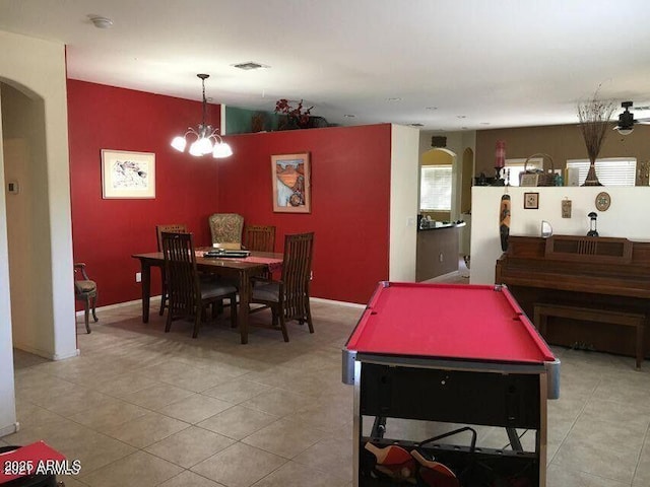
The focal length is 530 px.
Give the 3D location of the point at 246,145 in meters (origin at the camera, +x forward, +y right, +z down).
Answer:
(7.30, -1.08, -1.34)

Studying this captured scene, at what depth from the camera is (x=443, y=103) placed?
731 cm

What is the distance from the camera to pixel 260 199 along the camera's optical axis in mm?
7230

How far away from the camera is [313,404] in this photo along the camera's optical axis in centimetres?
354

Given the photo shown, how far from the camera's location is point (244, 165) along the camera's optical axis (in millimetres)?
7328

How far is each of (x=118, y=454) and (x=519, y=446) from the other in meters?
2.09

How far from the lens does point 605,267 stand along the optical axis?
448 centimetres

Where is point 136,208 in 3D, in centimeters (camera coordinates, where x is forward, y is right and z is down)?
(646, -229, -42)

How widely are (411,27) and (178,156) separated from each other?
406 centimetres

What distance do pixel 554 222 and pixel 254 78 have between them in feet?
11.0

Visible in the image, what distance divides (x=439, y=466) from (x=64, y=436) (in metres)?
2.18

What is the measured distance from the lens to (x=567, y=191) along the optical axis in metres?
5.04

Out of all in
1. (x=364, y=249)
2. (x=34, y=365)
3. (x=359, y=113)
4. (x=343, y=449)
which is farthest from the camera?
(x=359, y=113)

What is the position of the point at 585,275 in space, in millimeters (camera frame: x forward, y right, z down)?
(4441, 2171, 267)

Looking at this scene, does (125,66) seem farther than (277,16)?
Yes

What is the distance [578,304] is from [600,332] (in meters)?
0.34

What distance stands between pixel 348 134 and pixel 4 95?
3.53 metres

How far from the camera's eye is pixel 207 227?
7449 mm

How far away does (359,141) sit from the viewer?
248 inches

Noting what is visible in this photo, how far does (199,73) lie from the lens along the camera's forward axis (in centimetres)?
538

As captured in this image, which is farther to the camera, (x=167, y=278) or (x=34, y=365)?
(x=167, y=278)

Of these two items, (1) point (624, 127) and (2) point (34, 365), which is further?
(1) point (624, 127)

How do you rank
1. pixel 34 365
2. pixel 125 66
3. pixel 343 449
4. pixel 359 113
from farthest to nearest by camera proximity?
1. pixel 359 113
2. pixel 125 66
3. pixel 34 365
4. pixel 343 449
